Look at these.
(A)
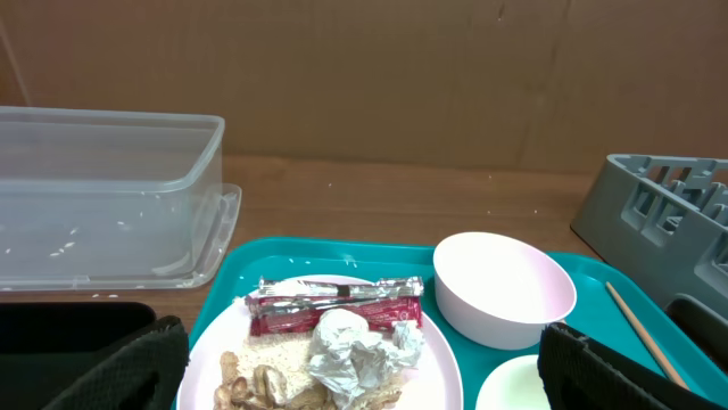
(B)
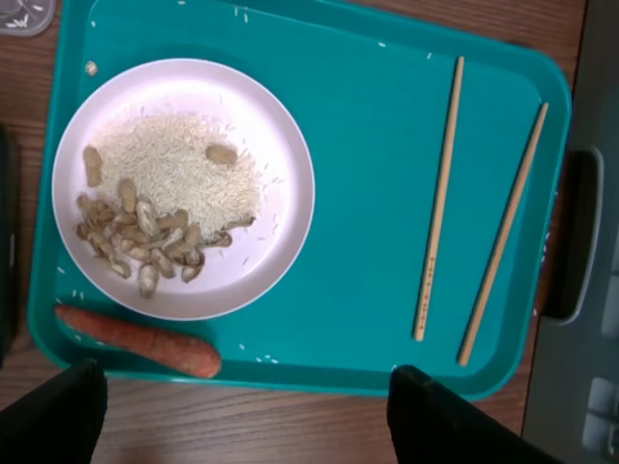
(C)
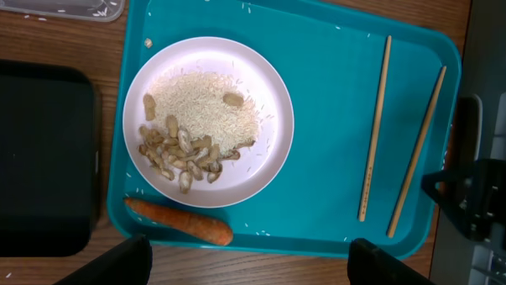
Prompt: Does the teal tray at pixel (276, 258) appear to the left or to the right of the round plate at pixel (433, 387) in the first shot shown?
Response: left

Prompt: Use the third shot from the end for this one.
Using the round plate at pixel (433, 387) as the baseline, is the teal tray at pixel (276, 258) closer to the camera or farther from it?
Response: farther

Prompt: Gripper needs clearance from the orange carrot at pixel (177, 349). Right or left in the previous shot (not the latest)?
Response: right

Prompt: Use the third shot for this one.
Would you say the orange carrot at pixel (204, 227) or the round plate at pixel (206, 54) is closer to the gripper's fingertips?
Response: the orange carrot

